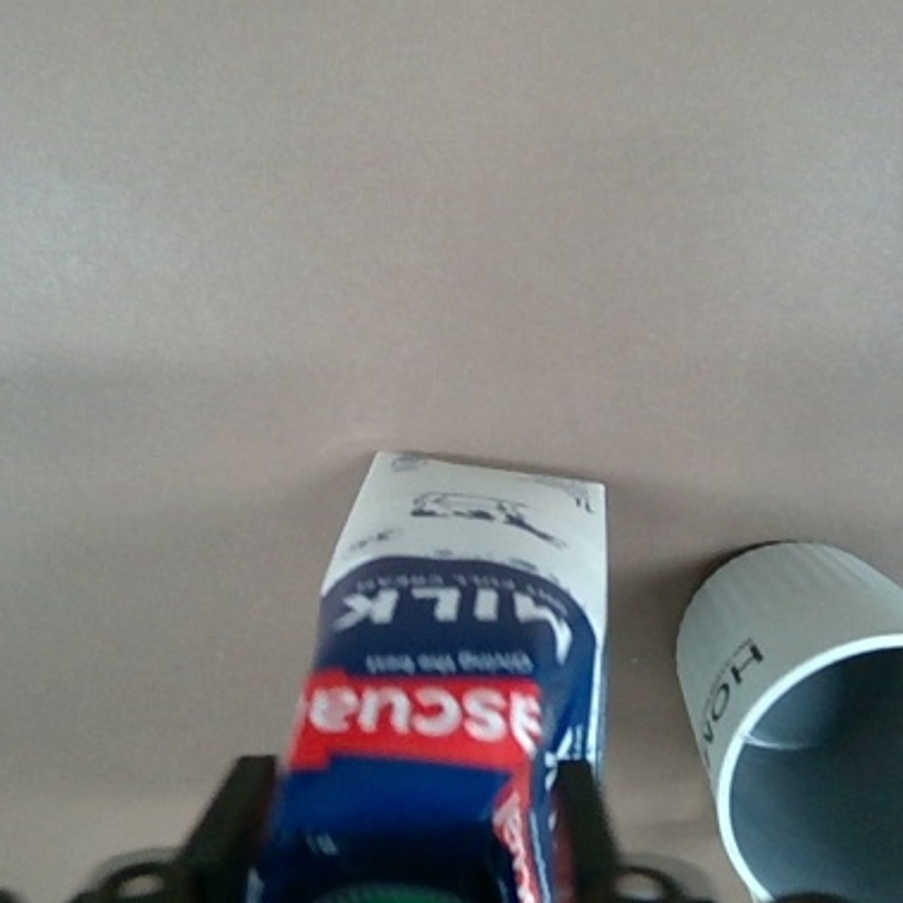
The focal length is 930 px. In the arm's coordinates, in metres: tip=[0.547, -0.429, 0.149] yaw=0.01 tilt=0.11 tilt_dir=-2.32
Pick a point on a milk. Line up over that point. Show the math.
Milk: at (463, 627)
Spot straight below the gripper: (411, 843)
Error right in the picture: about 0.008 m
Error up in the picture: about 0.035 m
Picture right, in the arm's axes = (cos(yaw), sin(yaw)) = (cos(0.01), sin(0.01)) = (1.000, 0.010)
Picture up, in the arm's axes = (-sin(yaw), cos(yaw)) = (-0.010, 1.000)
Move = error right * picture right + error up * picture up = 0.008 * (1.000, 0.010) + 0.035 * (-0.010, 1.000) = (0.008, 0.035) m
Goal = tip + move = (0.547, -0.429) + (0.008, 0.035) = (0.555, -0.394) m
Distance to move = sqrt(0.008^2 + 0.035^2) = 0.036 m
Lined up already (within 0.02 m)? 0.036 >= 0.02, so no
